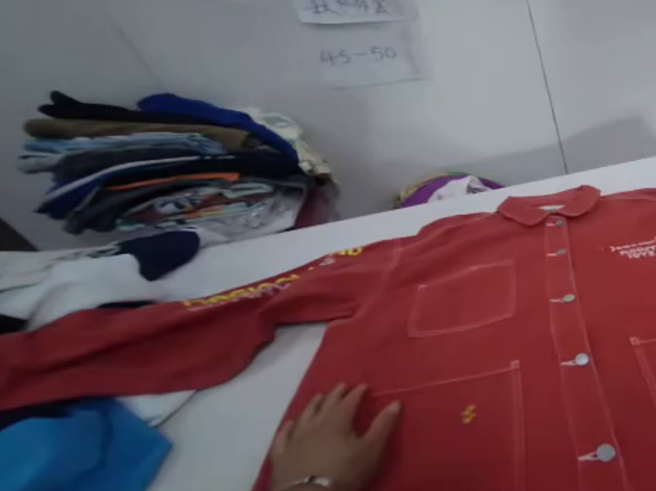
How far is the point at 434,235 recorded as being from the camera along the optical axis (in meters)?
0.82

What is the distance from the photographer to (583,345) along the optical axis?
1.562ft

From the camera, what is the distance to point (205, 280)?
92.7cm

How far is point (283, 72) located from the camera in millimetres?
1456

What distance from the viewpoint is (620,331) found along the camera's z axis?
18.19 inches

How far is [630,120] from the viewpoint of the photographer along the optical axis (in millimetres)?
1360

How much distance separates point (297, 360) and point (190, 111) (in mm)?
1061

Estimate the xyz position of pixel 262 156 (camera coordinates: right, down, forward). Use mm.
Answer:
(-151, -293, 1340)

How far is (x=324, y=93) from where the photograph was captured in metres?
1.50

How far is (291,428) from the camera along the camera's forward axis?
22.20 inches

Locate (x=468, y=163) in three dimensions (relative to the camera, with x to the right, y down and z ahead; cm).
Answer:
(41.5, -37.4, 159.9)

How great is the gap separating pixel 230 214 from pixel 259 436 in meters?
0.85

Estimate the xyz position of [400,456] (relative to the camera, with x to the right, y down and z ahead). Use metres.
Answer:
(0.064, 0.259, 0.478)

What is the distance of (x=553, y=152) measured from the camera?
59.58 inches
